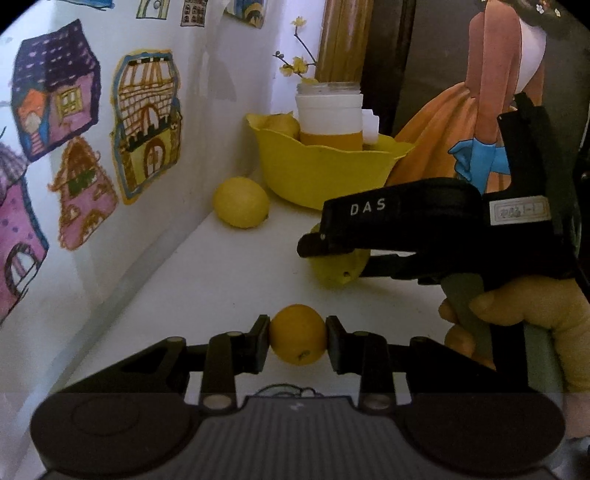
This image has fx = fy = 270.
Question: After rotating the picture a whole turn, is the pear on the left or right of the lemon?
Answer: right

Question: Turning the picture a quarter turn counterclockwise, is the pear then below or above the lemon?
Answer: above

